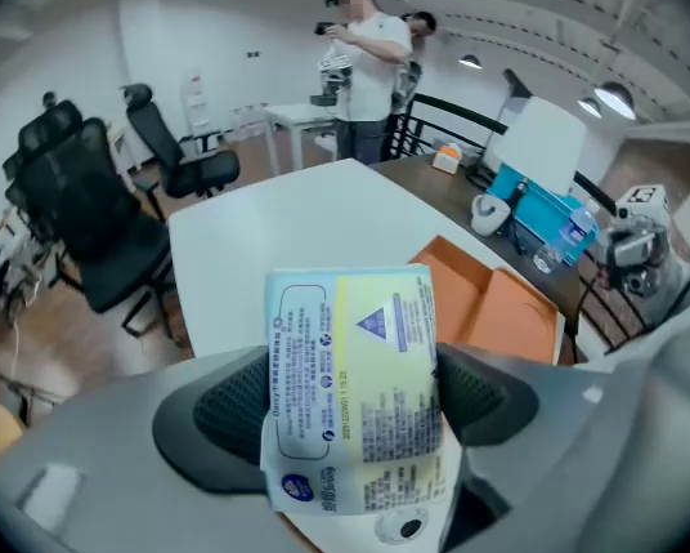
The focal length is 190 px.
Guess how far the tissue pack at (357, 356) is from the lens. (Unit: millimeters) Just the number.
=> 82
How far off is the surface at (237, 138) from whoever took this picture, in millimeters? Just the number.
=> 2322
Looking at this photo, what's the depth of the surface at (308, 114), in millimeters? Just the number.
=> 1036
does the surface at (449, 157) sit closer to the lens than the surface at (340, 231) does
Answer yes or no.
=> No.
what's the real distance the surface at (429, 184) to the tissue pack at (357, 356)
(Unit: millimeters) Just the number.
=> 691
